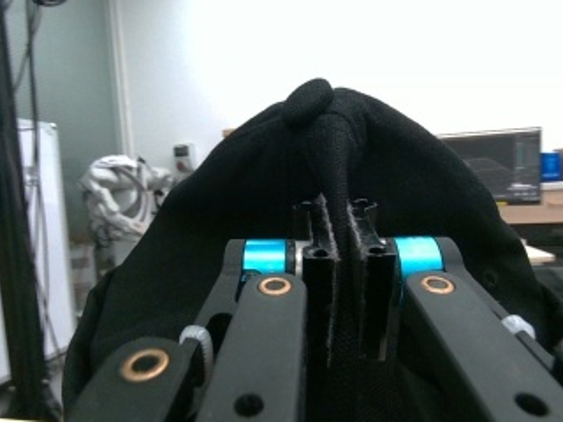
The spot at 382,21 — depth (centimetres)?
272.8 centimetres
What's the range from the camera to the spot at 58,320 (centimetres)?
244.6 centimetres
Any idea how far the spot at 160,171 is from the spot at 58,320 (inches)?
57.3 inches
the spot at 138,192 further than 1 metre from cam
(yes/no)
yes
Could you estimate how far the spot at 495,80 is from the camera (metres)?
2.559 metres
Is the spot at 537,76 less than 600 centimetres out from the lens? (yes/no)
yes
